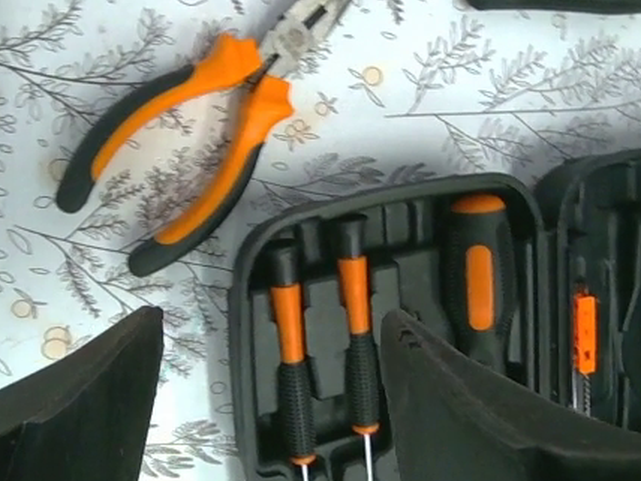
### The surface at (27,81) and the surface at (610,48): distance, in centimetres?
27.6

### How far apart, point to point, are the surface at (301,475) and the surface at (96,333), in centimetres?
10.2

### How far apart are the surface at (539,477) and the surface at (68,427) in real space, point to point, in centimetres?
6.5

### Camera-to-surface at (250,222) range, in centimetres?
24.3

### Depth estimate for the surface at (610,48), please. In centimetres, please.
30.5

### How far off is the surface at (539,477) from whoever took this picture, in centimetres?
6.3

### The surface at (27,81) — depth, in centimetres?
20.2

